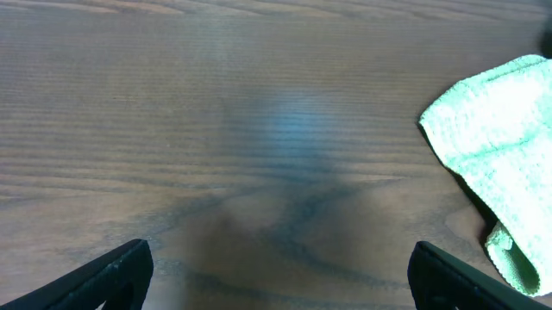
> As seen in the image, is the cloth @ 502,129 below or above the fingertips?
Above.
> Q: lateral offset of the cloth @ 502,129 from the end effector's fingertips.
Right by 18.8 cm.
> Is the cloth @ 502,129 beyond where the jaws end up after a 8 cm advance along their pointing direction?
Yes.
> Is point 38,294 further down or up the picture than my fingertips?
Down.
